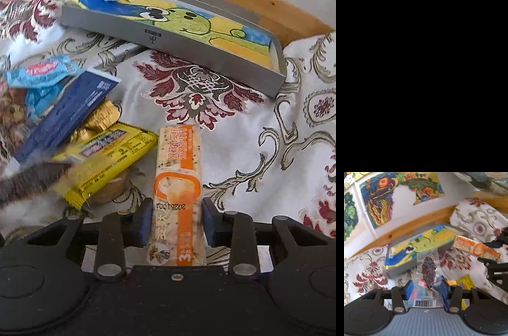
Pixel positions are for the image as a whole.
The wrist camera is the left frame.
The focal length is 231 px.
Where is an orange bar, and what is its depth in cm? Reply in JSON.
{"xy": [177, 182], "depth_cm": 14.6}
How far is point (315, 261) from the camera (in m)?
0.053
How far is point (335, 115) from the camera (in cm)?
22.6
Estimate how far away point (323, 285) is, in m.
0.042
